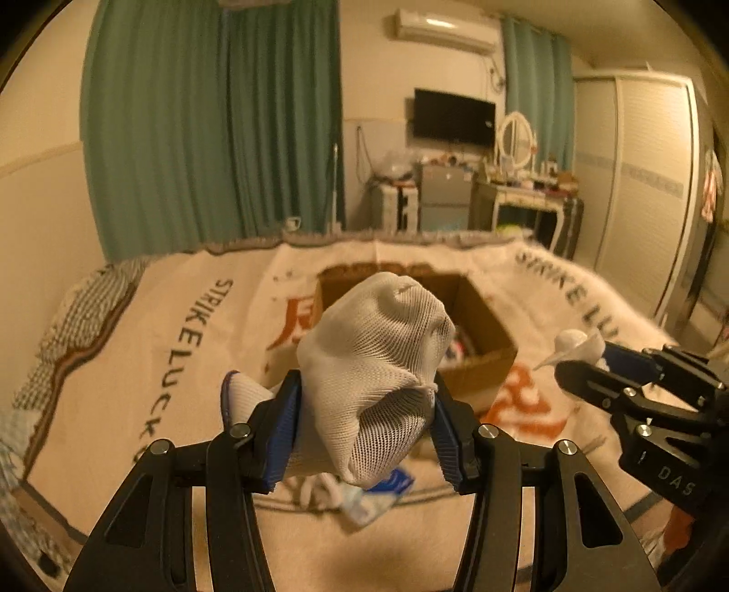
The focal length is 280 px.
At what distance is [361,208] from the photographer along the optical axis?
223.9cm

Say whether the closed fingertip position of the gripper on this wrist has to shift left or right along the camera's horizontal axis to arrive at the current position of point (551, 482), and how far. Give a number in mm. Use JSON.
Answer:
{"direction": "right", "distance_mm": 56}

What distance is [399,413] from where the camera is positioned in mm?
95

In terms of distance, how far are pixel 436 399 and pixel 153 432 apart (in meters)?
0.331

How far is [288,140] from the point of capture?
1933 mm

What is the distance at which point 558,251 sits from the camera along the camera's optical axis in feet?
6.846

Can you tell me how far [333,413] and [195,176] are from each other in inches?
72.35

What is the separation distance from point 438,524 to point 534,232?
2.735 metres

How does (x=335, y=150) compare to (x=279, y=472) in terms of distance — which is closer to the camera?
(x=279, y=472)

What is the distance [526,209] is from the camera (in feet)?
6.972

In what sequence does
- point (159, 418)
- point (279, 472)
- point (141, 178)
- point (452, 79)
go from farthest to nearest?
point (452, 79), point (141, 178), point (159, 418), point (279, 472)

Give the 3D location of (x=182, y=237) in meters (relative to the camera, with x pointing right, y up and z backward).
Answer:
(-0.992, 0.383, -1.302)

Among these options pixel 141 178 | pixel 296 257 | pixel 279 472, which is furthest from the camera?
pixel 141 178

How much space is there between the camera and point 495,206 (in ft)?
6.163

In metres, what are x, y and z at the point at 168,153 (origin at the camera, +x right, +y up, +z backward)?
(-1.010, 0.800, -1.057)

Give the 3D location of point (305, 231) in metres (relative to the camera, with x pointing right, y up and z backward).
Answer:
(-0.477, 0.646, -2.339)

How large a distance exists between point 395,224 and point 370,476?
76.99 inches

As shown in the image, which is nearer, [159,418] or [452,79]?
[159,418]

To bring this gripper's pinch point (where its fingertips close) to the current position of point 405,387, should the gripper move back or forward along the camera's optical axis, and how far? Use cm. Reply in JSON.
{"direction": "back", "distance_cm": 3.8}

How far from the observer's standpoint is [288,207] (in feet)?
7.310

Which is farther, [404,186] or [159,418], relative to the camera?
[404,186]

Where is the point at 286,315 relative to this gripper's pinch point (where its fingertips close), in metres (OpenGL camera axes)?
(-0.133, 0.017, -0.360)

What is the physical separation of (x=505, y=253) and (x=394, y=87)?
191.5 centimetres

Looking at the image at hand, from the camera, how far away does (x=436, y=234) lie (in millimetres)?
804

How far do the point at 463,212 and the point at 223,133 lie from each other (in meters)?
1.969

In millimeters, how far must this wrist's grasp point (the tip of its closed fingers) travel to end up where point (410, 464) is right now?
202

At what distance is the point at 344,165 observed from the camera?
2060 mm
